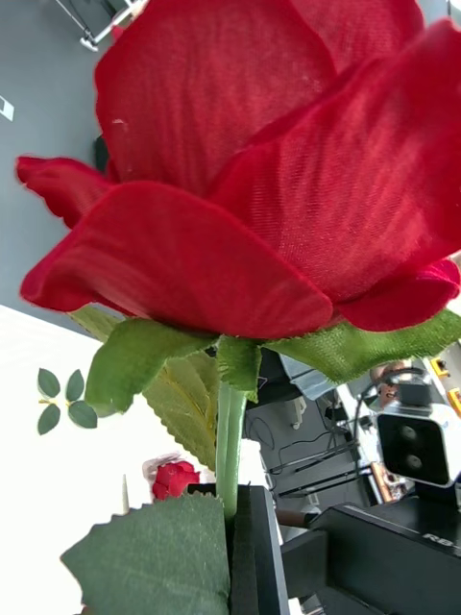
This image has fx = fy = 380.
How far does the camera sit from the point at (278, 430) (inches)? around 128.4 in
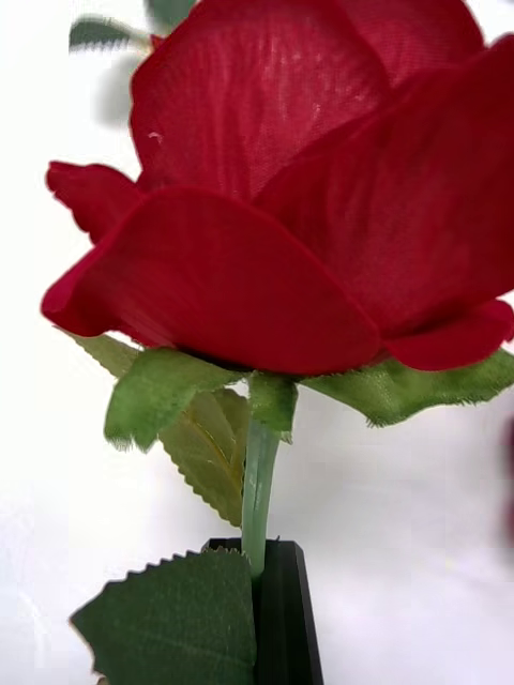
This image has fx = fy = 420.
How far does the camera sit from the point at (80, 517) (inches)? around 6.6 in
